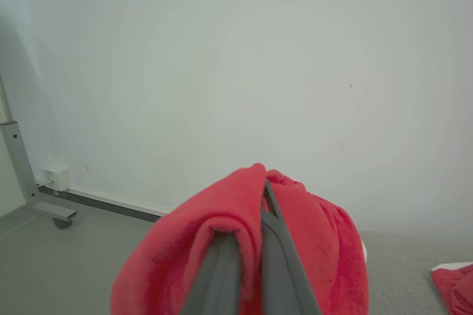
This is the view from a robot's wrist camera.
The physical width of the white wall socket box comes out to 4 inches.
